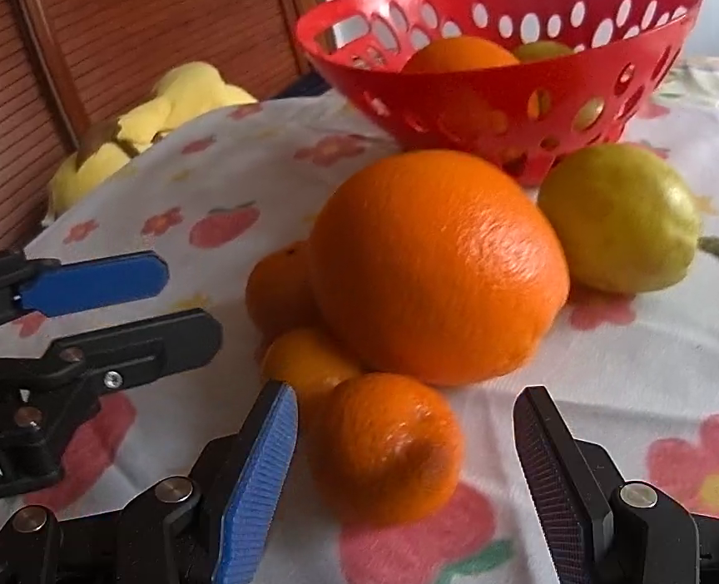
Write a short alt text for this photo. Citrus-like fruit on a floral tablecloth in front of a red basket, with gripper jaws in the foreground.
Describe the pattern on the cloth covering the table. It is white with pinkish-red flowers and fruit shapes, plus touches of yellow and green.
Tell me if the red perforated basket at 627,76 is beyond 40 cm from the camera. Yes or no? no
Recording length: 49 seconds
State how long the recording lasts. The recording lasts 49 seconds.
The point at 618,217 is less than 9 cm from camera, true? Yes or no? no
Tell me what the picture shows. A big orange fruit, three smaller orange ones and a yellow-green fruit sit on a patterned cloth beside a red basket holding more fruit, with black and blue gripper jaws reaching in from the edges.
